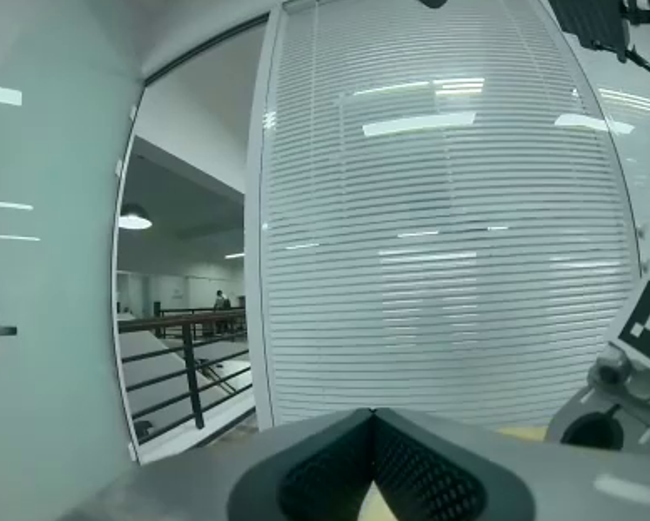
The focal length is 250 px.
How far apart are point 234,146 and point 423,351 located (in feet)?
8.766

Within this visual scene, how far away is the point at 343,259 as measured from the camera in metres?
0.663

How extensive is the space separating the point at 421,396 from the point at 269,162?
80.4 cm

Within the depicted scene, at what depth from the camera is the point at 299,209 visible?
719 mm

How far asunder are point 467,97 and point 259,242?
744 mm

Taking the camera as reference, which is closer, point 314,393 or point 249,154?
point 314,393

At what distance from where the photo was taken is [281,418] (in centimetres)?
66.5

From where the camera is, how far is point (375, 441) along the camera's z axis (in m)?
0.091

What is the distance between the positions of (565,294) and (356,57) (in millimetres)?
961

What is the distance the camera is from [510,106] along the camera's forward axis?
0.552m

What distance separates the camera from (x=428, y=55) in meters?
0.647

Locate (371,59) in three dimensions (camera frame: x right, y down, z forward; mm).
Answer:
(134, -671, 708)

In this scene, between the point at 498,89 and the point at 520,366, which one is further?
the point at 498,89

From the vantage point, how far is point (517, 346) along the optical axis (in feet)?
1.616

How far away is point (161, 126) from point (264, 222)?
5.214 ft

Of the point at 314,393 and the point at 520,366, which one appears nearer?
the point at 520,366

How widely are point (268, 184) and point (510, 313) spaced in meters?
0.765

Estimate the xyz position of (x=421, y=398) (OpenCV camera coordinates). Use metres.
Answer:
(0.241, 0.354, 0.556)

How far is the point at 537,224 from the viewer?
0.506 m

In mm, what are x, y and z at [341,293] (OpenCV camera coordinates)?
(43, 86, 654)

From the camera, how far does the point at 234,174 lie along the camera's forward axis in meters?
2.601
